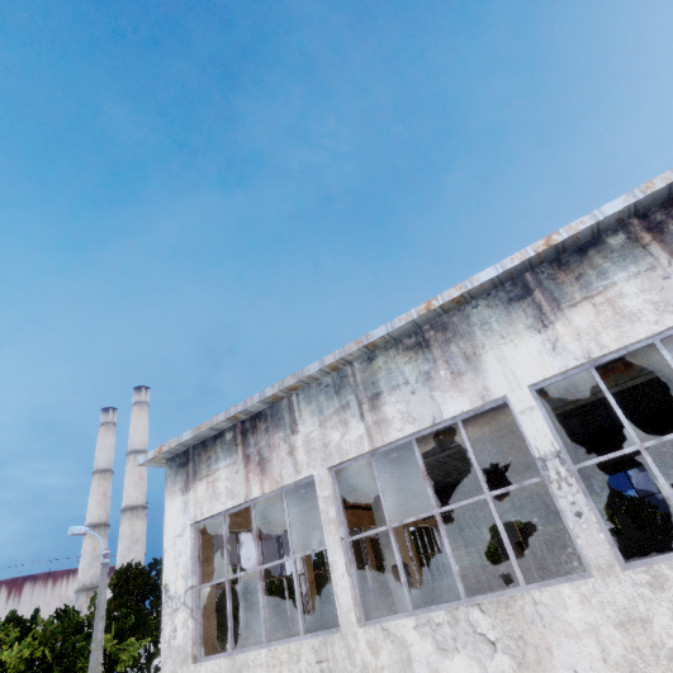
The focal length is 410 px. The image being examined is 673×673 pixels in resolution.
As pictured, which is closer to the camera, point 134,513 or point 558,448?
point 558,448

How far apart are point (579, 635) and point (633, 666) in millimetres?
558

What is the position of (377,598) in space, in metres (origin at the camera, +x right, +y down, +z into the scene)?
(1.54, 9.99, 15.70)

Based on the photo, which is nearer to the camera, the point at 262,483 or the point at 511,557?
the point at 511,557

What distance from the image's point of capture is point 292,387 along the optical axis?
9091mm

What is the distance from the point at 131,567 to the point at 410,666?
970 inches

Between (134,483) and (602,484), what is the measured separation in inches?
1764

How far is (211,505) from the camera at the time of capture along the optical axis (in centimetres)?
966

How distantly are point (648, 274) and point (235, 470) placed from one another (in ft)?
29.3

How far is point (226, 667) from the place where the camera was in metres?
7.98

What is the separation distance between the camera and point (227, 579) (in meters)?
8.85

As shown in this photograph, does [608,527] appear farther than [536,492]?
Yes

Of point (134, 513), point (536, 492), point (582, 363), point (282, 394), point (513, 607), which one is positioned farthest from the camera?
point (134, 513)

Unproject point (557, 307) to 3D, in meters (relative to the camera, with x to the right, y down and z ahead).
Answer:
(3.69, -0.48, 6.74)

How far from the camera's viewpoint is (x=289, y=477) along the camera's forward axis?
8652mm

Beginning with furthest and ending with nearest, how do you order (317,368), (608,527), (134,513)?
(134,513), (608,527), (317,368)

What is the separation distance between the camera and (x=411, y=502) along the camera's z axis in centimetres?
2175

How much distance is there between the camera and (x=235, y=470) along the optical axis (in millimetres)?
9598

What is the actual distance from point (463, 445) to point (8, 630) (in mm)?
22868

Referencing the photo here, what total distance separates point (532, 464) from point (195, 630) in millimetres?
19302

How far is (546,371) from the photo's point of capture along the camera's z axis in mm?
6497

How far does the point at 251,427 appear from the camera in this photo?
9778 millimetres

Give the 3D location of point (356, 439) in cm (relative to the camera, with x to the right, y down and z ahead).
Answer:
(40, 203, 805)
